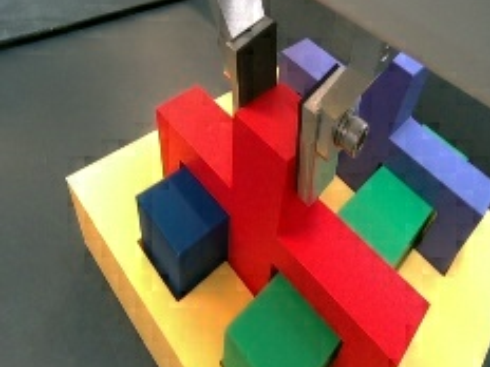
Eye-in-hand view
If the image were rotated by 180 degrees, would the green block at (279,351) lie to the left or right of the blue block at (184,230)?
left
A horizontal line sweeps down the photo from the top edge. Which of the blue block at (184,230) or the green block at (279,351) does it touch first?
the blue block
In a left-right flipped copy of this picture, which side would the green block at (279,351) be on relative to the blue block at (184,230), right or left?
left
